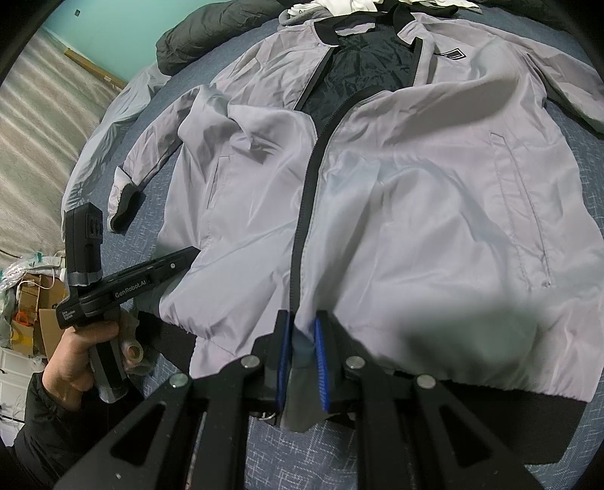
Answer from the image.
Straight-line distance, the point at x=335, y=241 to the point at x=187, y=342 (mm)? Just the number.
157

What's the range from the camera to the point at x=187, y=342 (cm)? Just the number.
18.2

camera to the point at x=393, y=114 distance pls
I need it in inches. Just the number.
5.5

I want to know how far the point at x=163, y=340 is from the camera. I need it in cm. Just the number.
19.9

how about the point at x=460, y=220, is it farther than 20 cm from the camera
nope

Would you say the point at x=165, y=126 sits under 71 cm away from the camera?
yep

